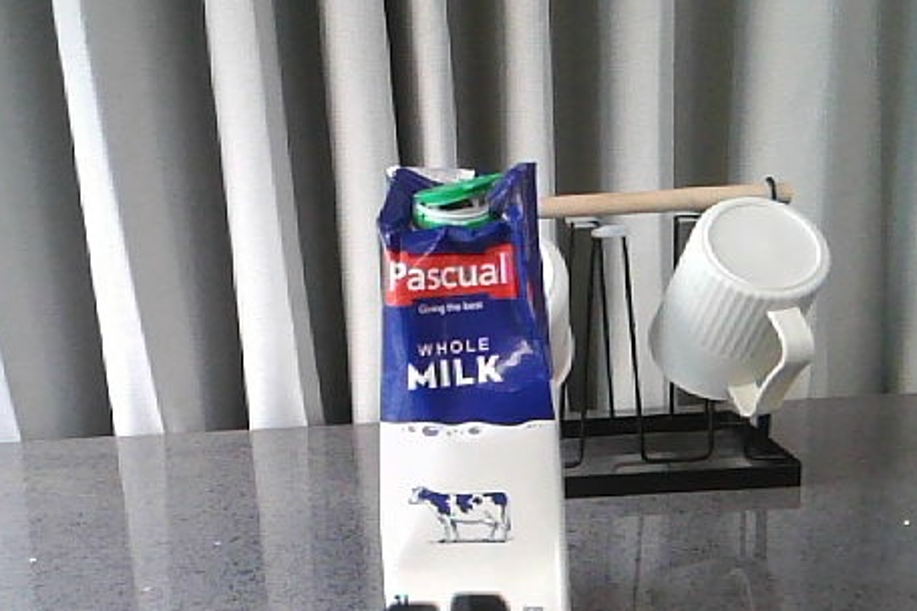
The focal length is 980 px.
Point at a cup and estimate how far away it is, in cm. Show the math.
Position in the image: (732, 340)
Edges: (708, 396), (788, 208)
Size in the image = √((788 - 708)² + (396 - 208)²) = 204 px
Actual size ≈ 11.8 cm
Depth = focal length · actual size / size in the image = 980 · 11.8 / 204 = 56.7 cm
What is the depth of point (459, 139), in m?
0.747
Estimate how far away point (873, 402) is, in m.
0.766
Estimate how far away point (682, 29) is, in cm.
74.1
